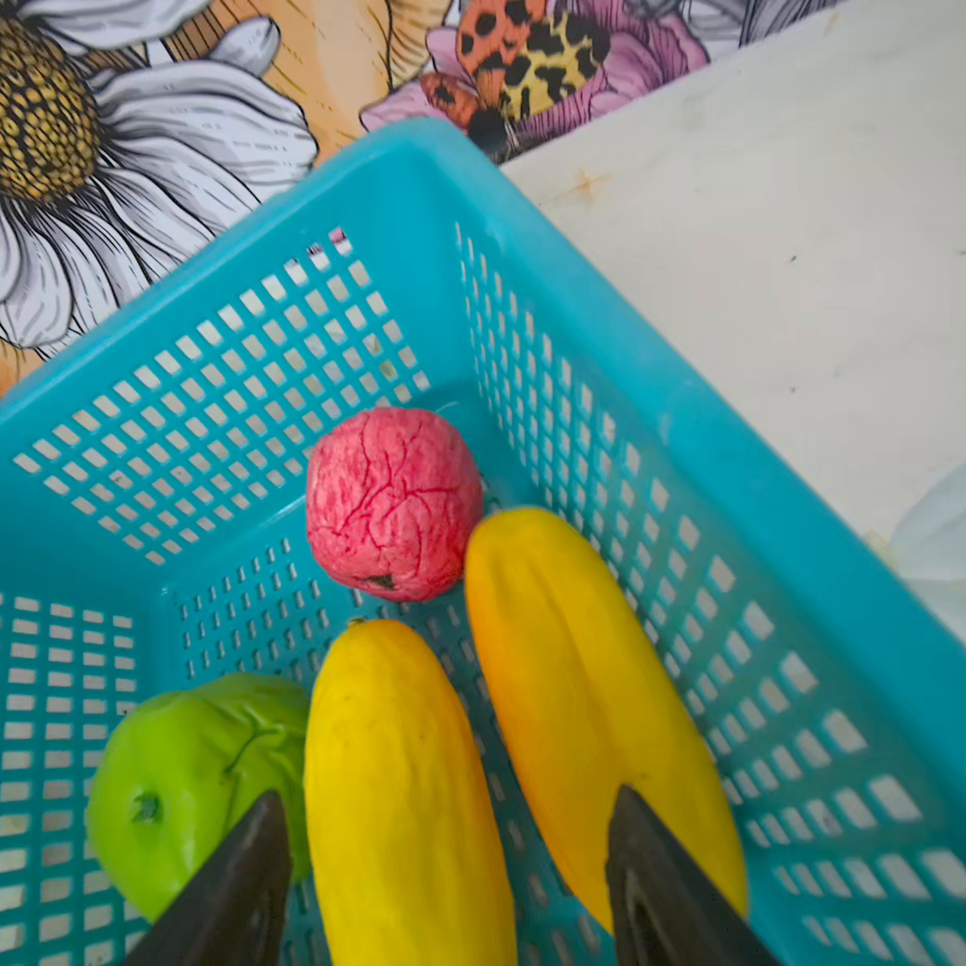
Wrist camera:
Q: how about the pink-red bumpy ball at [394, 485], up or down from the tool axis in the gripper cam?
Options: down | up
A: up
Q: Gripper needs to face the yellow oblong fruit at [415, 900]. What's the shift across and up/down?
Options: left 8 mm, down 52 mm | left 8 mm, up 52 mm
A: left 8 mm, down 52 mm
Q: Is the robot's tool lined up with the long yellow fruit at [598, 729], allowing 20 mm of error?
Options: Yes | No
A: No
Q: How far ahead along the tool axis is the teal basket at [93, 568] from the TCP?
Options: 158 mm | 242 mm
A: 158 mm
Q: Along the line the hand is pointing, how far ahead of the fingertips does the yellow oblong fruit at [415, 900] lie?
A: 16 mm.
Q: How far ahead along the tool axis is the pink-red bumpy ball at [394, 485] from the TCP?
Options: 107 mm | 286 mm | 174 mm | 65 mm
A: 107 mm
Q: Which way should I jog the tool to line it up with the teal basket at [93, 568], left or right?
Options: left | right
A: left
Q: Is the pink-red bumpy ball at [394, 485] leftward or rightward of the gripper?
Options: left | right
A: left
